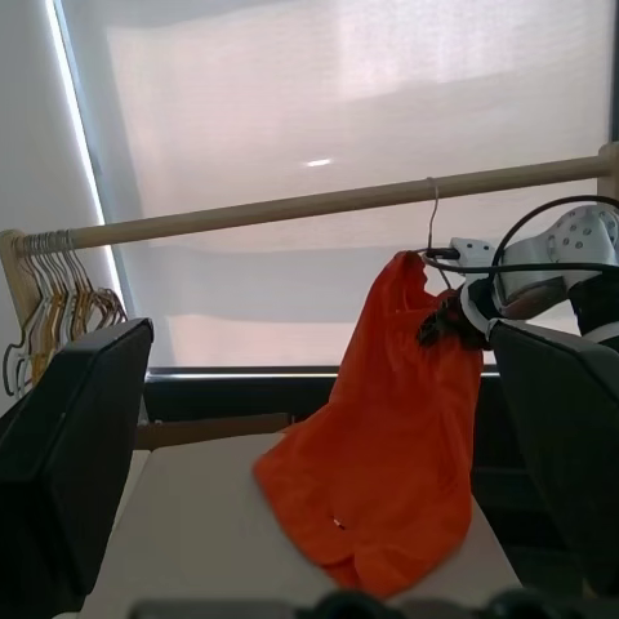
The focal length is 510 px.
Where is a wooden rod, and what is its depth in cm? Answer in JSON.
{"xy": [597, 167], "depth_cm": 55.0}
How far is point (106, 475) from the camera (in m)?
0.08
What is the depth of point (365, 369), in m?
0.60
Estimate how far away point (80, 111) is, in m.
1.30
